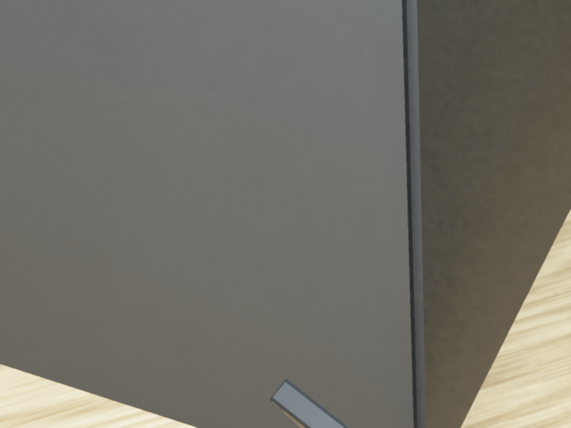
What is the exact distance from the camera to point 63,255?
2.809ft

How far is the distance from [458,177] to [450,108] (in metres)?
0.04

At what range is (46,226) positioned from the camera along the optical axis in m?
0.85

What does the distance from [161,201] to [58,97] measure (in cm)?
5.3

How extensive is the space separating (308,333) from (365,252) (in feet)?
0.19

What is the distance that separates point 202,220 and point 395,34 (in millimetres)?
136

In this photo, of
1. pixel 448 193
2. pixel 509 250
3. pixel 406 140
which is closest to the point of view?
pixel 406 140

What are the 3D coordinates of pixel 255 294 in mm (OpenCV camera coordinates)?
(-11, 30, 822)

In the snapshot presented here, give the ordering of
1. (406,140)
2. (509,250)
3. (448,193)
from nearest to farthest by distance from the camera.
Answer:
1. (406,140)
2. (448,193)
3. (509,250)

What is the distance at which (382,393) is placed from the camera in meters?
0.83

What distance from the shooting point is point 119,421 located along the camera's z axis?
35.55 inches

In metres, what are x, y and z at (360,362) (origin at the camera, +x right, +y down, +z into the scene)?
(0.027, 0.054, 0.823)

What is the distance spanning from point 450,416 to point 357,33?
0.708 ft

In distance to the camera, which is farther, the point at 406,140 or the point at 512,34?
the point at 512,34

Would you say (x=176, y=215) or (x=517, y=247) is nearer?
(x=176, y=215)

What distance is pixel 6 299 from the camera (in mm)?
894

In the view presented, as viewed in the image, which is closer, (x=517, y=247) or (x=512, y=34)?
(x=512, y=34)

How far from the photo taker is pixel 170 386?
88.6cm

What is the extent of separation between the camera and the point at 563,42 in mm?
880

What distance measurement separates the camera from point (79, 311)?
2.879 ft

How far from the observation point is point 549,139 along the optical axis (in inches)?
35.52

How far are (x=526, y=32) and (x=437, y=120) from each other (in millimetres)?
93

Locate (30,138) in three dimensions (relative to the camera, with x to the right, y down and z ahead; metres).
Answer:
(-0.093, -0.028, 0.815)
